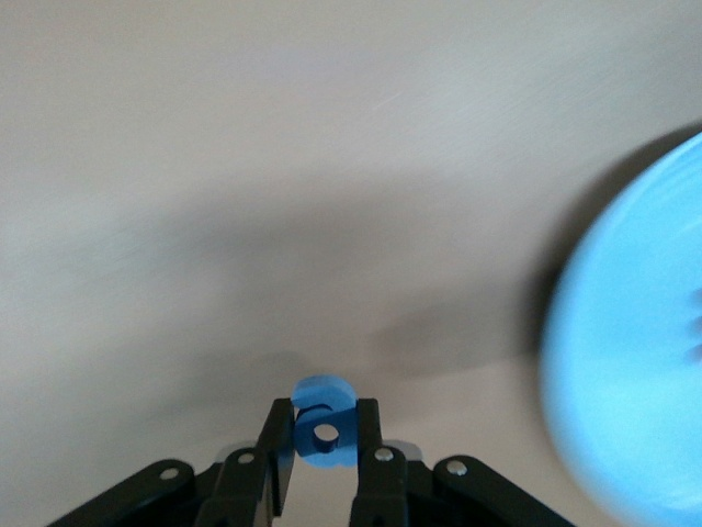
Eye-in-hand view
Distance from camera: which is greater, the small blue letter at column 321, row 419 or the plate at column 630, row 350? the plate
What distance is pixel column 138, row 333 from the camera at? 21.0 centimetres
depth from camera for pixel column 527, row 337 19.6 centimetres
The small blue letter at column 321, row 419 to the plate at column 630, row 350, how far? 14.3 centimetres
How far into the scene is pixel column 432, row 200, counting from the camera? 18.8 centimetres
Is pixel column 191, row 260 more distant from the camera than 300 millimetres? nope
